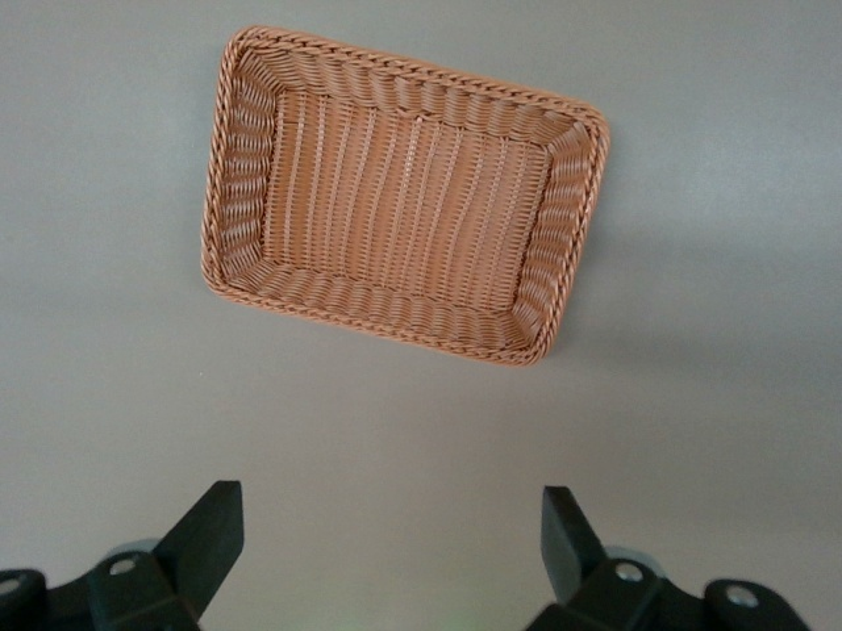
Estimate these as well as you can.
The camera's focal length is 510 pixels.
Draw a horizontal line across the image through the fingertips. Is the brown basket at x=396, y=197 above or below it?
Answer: above
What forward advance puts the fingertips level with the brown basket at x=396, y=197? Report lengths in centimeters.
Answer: 36.5 cm
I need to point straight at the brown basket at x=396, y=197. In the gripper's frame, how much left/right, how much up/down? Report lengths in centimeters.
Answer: left: 1.9 cm, up: 15.5 cm
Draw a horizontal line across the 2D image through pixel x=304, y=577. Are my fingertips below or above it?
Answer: above
